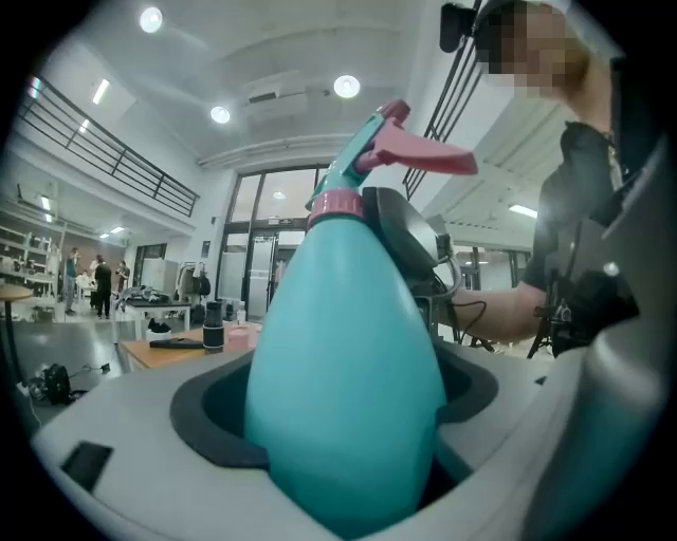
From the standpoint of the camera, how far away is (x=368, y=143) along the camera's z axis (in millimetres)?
101

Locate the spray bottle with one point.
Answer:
[348, 379]

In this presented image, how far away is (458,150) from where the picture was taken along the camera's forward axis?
0.149ft

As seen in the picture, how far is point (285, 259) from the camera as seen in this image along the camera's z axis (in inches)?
139.07

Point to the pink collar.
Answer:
(336, 201)

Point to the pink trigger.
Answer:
[423, 159]
